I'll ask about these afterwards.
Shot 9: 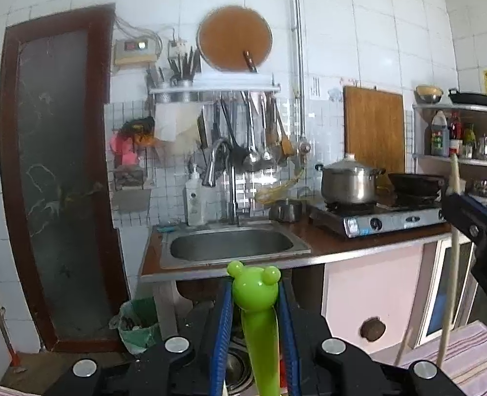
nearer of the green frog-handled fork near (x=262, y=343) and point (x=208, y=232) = the green frog-handled fork near (x=262, y=343)
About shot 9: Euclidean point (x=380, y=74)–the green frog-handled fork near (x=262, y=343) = 1.8 meters
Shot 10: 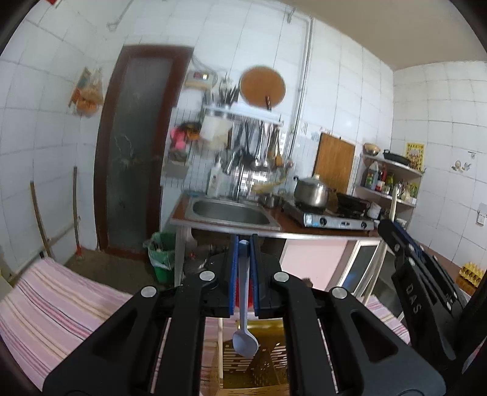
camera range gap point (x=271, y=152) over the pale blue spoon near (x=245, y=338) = 1.2 meters
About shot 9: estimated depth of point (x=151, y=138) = 1.2 meters
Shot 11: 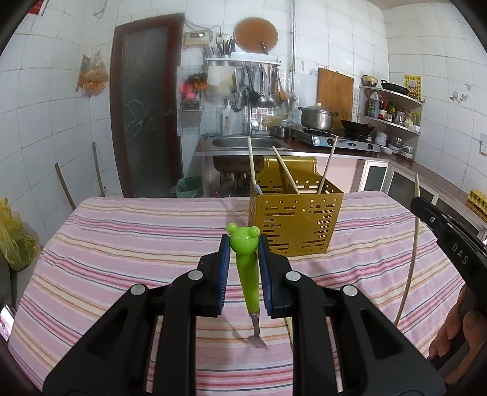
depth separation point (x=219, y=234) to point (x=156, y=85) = 0.9 meters
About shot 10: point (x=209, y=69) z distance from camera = 1.2 meters
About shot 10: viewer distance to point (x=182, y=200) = 1.1 meters
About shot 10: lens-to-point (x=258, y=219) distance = 1.1 meters
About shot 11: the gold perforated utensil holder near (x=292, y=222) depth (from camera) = 0.3 meters
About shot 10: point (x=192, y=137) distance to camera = 1.2 meters
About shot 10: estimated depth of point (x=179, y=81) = 1.2 meters
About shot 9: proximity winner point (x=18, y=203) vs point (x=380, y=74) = point (x=18, y=203)
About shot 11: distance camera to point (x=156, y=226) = 0.4 meters
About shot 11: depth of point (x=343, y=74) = 1.4 meters
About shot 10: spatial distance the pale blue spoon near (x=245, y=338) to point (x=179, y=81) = 1.5 meters
